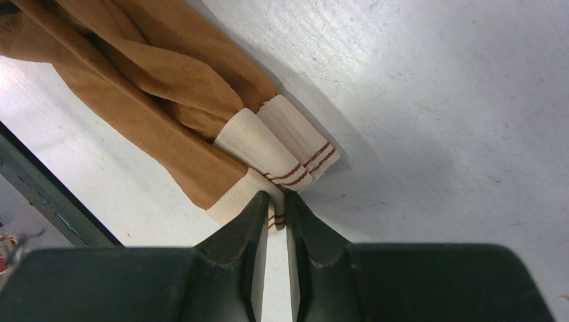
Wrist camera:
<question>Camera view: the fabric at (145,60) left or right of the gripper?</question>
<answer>left</answer>
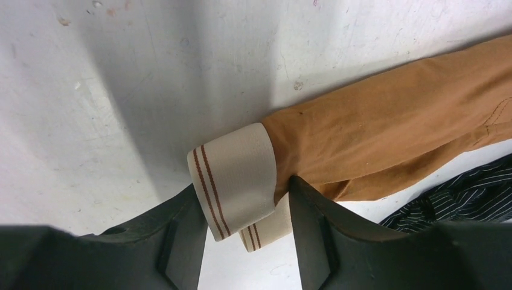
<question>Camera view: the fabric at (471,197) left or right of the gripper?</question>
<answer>right</answer>
